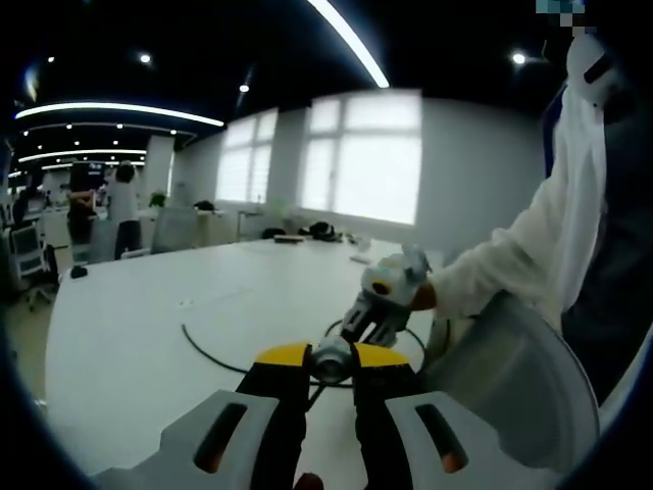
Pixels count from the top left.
Q1. Estimate depth: the point at [362, 298]. [m] Reply in plain English.
A1. From the viewpoint of this photo, the point at [362, 298] is 0.31 m away.

Q2. Need depth of the point at [466, 240] from the camera. [m] Reply in plain English.
A2. The distance between the lens and the point at [466, 240] is 2.07 m.

Q3. how much further back is the point at [432, 134] compared to the point at [275, 258]
[m] Reply in plain English.
A3. Subtracting the depth of the point at [275, 258] from that of the point at [432, 134] gives 0.96 m.

Q4. is the point at [393, 332] more distant from the lens than the point at [262, 199]
Return a boolean.
A4. False

Q5. Can you measure the point at [381, 139] to the point at [393, 332], in m? Reply in plain English.
A5. Going straight from the point at [381, 139] to the point at [393, 332] covers 2.60 m.

Q6. Distance of the point at [381, 139] from the lens, in m? Reply in plain English.
A6. The distance between the lens and the point at [381, 139] is 2.37 m.

Q7. Judging from the image, how far is the point at [362, 298] from the point at [262, 199], in m? Reply in plain English.
A7. The segment joining the point at [362, 298] and the point at [262, 199] has a length of 3.32 m.

